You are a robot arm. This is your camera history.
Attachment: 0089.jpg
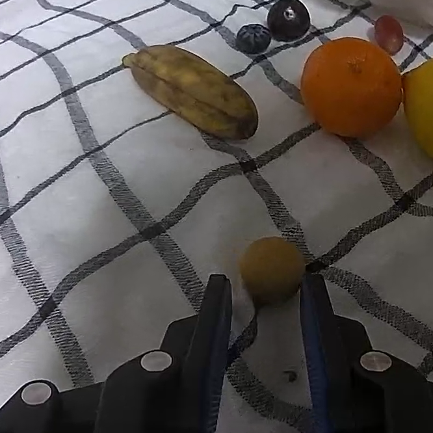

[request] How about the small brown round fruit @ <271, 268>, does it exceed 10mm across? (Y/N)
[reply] Y
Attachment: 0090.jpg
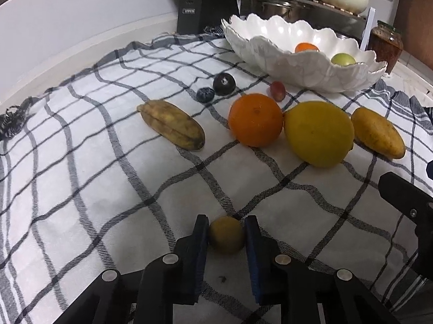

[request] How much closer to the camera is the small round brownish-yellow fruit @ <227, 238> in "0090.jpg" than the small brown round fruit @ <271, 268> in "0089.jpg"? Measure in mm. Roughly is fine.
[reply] 20mm
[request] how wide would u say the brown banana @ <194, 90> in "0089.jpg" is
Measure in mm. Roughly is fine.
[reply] around 29mm
